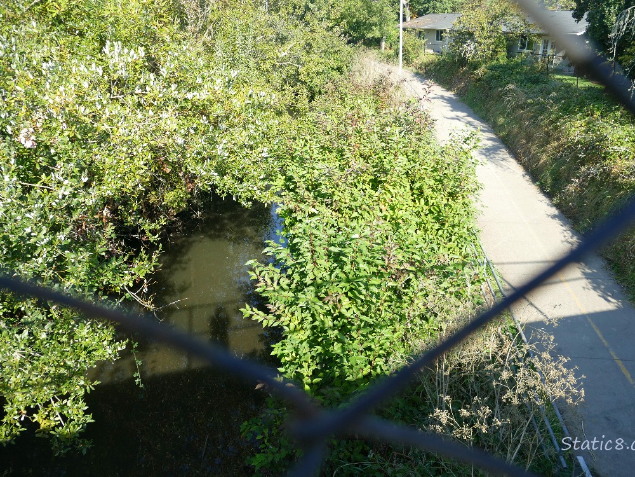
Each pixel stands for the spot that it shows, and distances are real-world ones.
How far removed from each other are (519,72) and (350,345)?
62.5 feet

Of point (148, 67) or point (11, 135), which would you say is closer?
point (11, 135)

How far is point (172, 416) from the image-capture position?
6949 mm

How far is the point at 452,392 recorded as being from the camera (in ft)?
17.4

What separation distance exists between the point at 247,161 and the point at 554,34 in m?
7.51

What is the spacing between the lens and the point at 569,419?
5657 mm

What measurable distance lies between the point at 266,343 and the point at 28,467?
4102mm

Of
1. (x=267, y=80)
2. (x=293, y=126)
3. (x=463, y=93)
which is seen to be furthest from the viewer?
(x=463, y=93)

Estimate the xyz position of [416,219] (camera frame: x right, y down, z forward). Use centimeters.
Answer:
(174, -33, 732)

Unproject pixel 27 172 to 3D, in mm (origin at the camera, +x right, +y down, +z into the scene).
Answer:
(-4063, -931, 5879)

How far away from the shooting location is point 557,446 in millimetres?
4837

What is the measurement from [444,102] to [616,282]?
1636cm

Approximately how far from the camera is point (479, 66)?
2298cm

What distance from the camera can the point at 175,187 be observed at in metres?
9.10

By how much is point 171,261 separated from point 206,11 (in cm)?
935

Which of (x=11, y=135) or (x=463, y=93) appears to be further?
(x=463, y=93)

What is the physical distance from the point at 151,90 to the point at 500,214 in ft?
30.0

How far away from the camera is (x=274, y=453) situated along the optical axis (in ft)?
16.4

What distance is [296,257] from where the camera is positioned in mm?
6247

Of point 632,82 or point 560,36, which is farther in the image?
point 632,82

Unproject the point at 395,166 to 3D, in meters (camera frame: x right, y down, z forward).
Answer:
(1.51, -1.39, 8.06)

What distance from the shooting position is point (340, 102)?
15.7 metres

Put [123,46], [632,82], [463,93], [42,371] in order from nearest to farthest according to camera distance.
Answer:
[632,82], [42,371], [123,46], [463,93]
